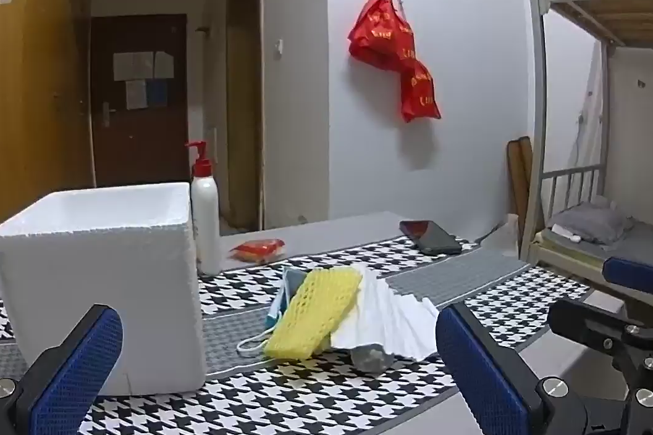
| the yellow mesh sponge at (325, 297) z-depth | 37.2 cm |
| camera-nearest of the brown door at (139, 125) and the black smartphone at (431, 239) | The black smartphone |
